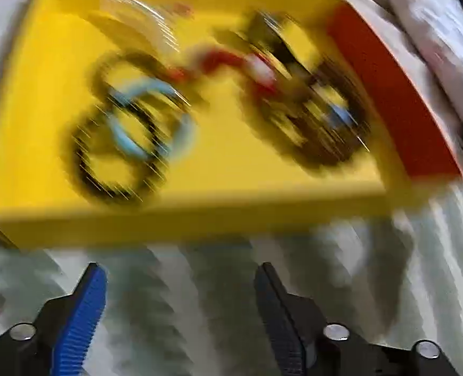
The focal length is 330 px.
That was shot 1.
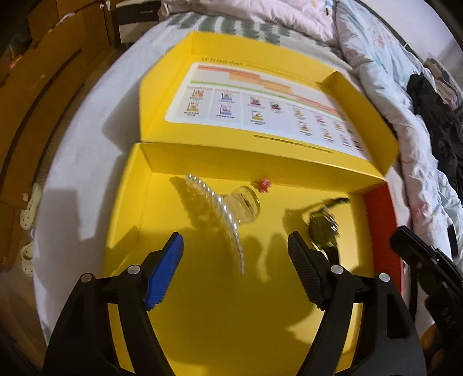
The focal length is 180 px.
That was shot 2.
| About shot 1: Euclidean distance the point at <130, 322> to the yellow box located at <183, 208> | 8.4 centimeters. |
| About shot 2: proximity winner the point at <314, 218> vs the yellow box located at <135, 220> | The yellow box located at <135, 220>. |
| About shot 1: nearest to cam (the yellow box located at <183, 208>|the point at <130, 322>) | The yellow box located at <183, 208>. |
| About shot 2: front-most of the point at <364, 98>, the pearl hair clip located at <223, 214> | The pearl hair clip located at <223, 214>. |
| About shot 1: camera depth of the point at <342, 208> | 20.2 centimeters. |
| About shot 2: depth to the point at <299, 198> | 21.4 centimeters. |
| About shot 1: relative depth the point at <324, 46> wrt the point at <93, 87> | 11.7 centimeters. |
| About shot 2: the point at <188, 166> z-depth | 18.7 centimeters. |
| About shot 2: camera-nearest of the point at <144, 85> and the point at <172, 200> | The point at <144, 85>. |
